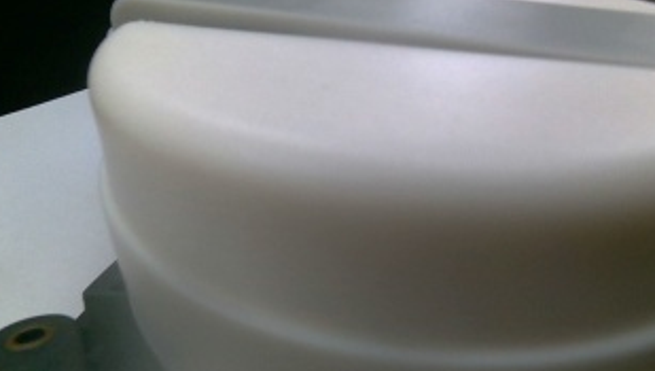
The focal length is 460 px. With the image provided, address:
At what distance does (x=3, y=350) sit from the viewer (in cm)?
6.4

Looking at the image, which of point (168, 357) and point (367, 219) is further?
point (168, 357)

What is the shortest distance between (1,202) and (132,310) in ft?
0.892

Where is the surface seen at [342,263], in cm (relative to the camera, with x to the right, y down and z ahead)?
(0.2, 0.9, 5.1)

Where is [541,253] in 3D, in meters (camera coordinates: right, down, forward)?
(0.024, 0.007, 0.049)

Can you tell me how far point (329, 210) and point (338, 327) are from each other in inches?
0.57

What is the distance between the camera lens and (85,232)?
0.260 m

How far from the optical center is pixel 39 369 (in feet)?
0.194

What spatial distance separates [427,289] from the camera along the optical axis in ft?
0.166

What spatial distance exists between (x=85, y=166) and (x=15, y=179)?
0.042 m

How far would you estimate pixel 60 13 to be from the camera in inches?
29.48

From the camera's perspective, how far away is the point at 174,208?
0.186ft

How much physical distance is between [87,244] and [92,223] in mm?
20

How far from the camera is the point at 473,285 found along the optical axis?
50 mm

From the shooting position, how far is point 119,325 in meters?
0.074

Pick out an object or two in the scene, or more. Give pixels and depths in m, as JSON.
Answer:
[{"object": "lid", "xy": [431, 208], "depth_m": 0.048}]
